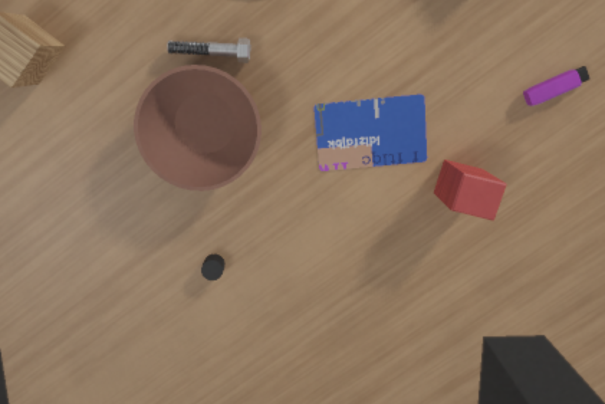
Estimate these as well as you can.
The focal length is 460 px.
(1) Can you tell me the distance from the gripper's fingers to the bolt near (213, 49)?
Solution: ~10.5 inches.
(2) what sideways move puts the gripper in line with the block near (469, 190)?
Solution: Right: 5.5 inches.
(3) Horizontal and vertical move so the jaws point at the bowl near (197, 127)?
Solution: Left: 2.3 inches, up: 0.4 inches.
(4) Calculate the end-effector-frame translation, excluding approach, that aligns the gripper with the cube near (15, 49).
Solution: Left: 6.9 inches, up: 2.7 inches.
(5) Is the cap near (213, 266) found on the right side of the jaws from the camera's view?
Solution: Nope.
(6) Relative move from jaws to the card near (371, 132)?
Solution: Right: 3.0 inches, up: 0.2 inches, forward: 10.3 inches.
